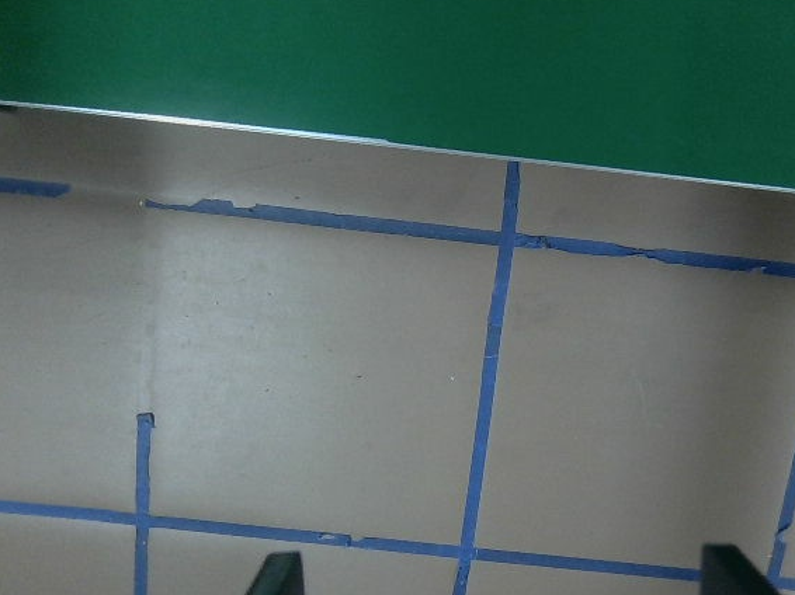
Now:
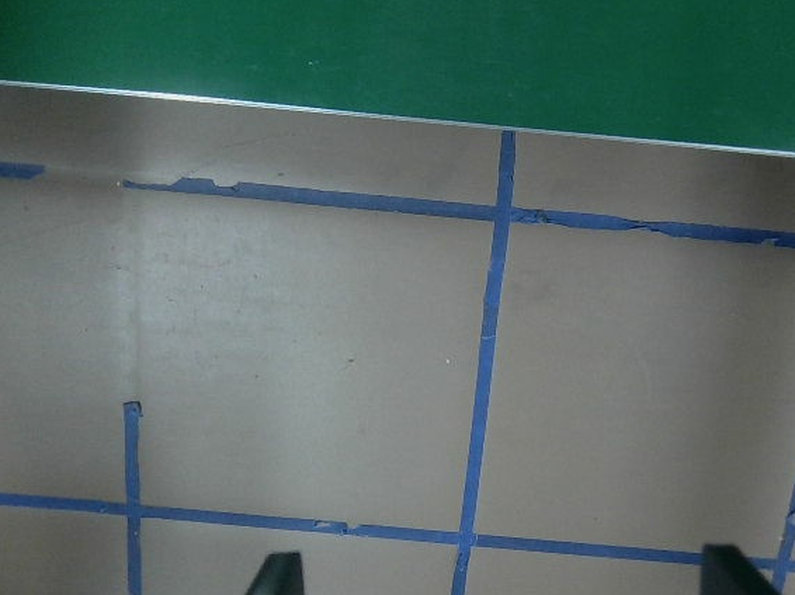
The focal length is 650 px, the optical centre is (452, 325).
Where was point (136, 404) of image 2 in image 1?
[150, 416]
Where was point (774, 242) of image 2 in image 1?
[763, 270]
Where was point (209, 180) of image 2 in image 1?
[229, 201]
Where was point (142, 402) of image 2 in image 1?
[155, 413]
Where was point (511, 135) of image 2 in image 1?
[517, 165]
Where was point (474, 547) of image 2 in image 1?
[473, 561]
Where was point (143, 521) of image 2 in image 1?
[152, 531]
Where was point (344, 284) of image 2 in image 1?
[355, 303]
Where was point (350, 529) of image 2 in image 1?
[353, 542]
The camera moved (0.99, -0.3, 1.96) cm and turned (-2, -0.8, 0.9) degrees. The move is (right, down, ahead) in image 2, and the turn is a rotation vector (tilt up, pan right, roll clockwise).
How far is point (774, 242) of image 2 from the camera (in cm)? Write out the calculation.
In image 1: (763, 270)
Lens distortion: small
Corrected for the turn = (763, 270) rotated by (2, 0.8, -0.9) degrees = (774, 242)
Shift in x = 774 − 774 = 0 px, too small to triangulate
Estimated depth ≈ 43.7 cm
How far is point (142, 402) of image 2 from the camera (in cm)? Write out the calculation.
In image 1: (155, 413)
Lens distortion: small
Corrected for the turn = (155, 413) rotated by (2, 0.8, -0.9) degrees = (168, 394)
Shift in x = 168 − 142 = 26 px
Pixels from centre = 168 − 452 = -284 px
Depth = (focal length × move right − pixels from centre × move ahead) ÷ shift = (650 × 0.99 − (-284) × 1.96) ÷ 26 = (643.5 − (-556.64)) ÷ 26 = 1200.14 ÷ 26 = 46.2 cm
